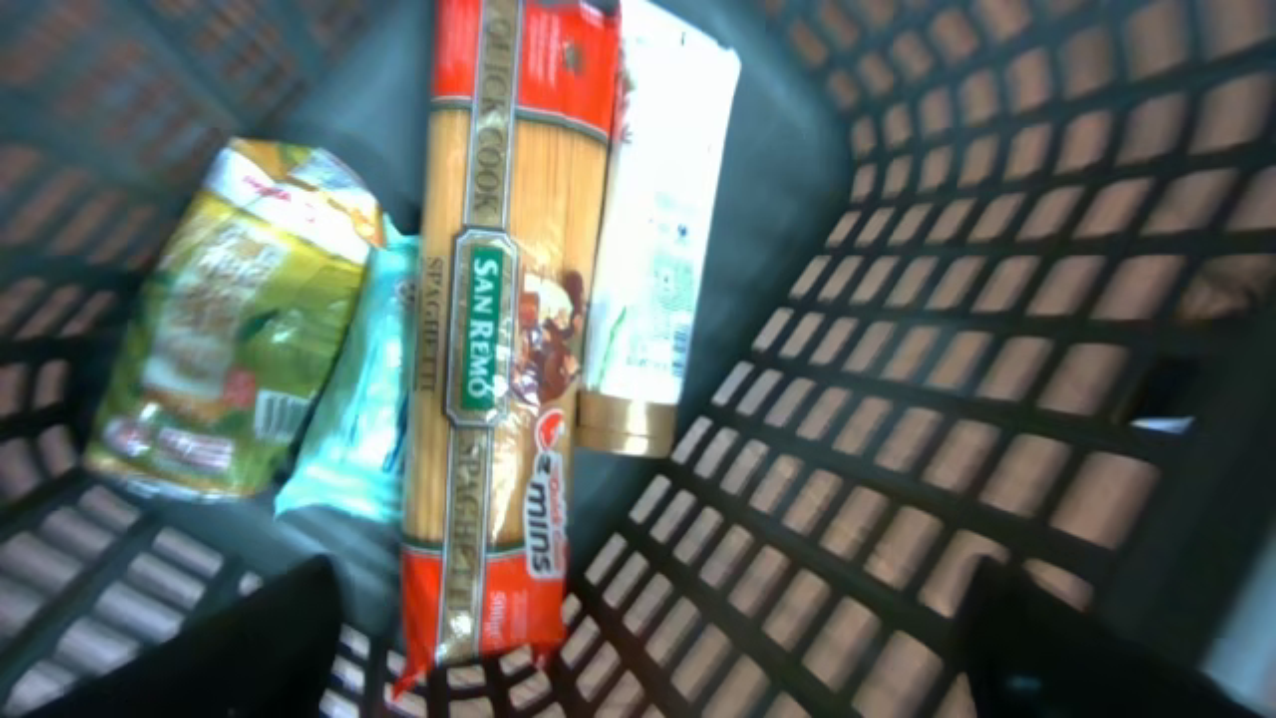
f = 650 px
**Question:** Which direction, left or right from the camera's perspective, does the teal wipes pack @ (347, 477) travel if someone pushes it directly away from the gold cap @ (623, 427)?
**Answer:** Left.

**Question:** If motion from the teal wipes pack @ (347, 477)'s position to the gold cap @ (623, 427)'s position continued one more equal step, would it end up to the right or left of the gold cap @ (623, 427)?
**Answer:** Right.

